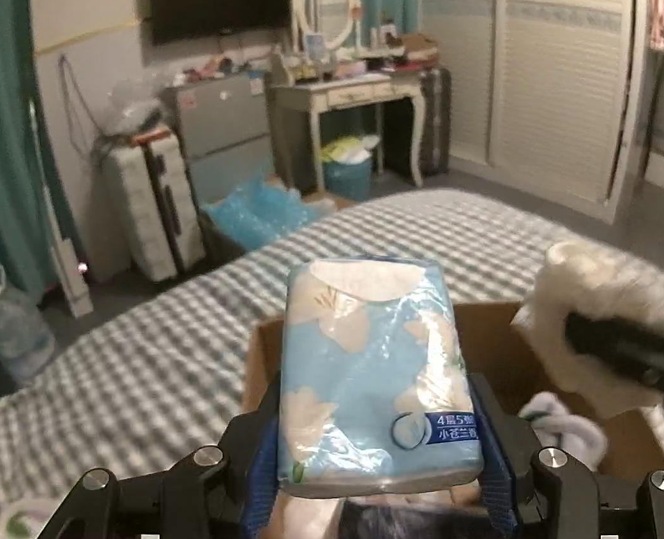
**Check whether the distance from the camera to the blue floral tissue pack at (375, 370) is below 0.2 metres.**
Yes

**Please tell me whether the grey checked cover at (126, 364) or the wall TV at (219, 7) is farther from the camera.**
My answer is the wall TV.

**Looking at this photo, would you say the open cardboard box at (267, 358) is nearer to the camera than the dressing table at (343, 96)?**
Yes

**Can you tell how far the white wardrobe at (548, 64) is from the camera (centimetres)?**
I'd say 166.2 centimetres.

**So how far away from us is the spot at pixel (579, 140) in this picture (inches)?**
Close to 67.4 inches.

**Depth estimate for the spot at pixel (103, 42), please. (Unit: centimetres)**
Somewhere near 128.6 centimetres.

